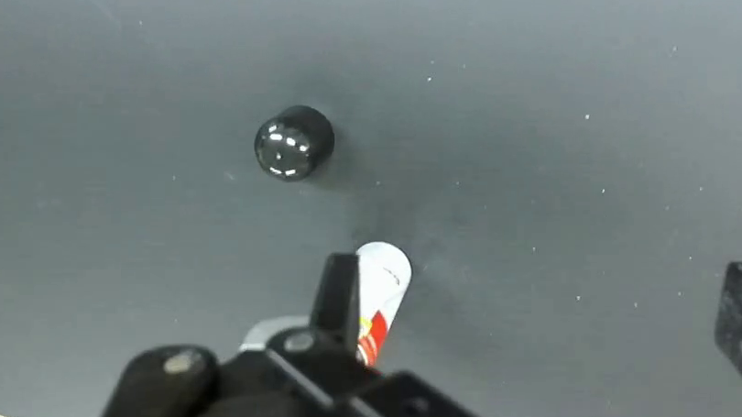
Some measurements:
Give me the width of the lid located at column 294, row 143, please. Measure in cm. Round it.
6 cm
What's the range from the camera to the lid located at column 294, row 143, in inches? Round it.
20 in
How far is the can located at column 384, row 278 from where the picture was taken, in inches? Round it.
21 in
